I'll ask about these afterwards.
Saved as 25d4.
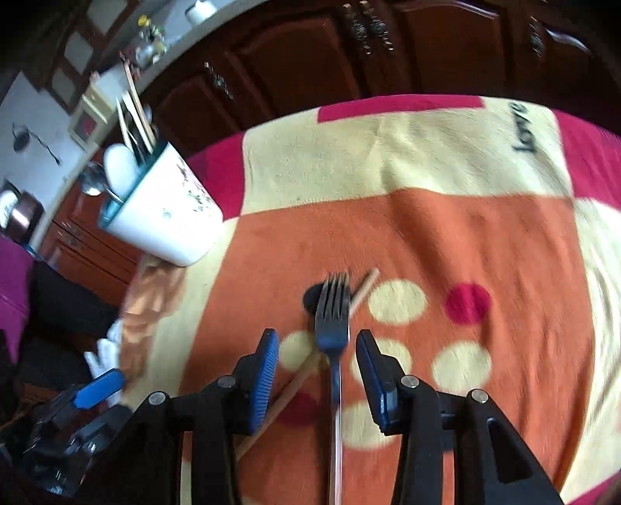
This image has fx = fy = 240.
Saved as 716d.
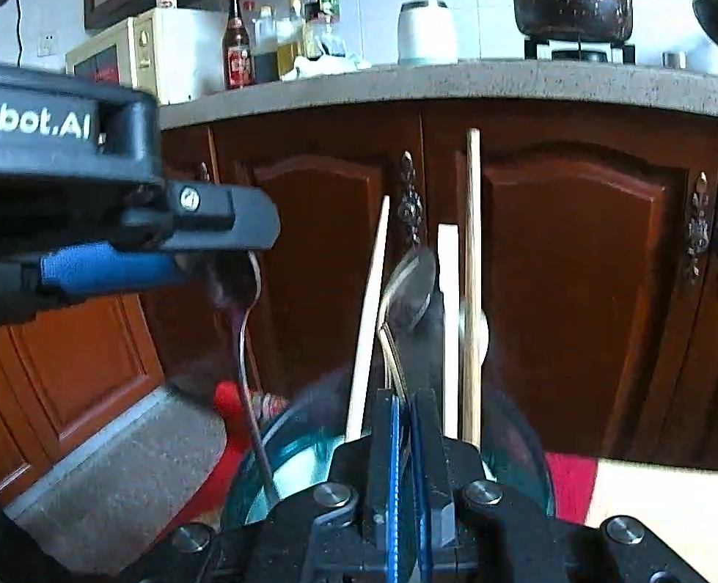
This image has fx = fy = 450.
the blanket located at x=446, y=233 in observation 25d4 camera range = 15.4 centimetres.
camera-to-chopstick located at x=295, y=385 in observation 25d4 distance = 15.3 centimetres.
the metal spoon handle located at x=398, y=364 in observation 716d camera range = 18.3 centimetres.
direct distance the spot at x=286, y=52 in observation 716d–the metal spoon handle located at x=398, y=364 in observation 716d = 96.8 centimetres.
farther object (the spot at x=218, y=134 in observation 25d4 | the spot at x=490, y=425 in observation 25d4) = The spot at x=218, y=134 in observation 25d4.
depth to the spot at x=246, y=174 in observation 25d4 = 25.1 centimetres.
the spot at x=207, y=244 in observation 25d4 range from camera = 25.4 centimetres.
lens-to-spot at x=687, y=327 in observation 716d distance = 51.0 centimetres.
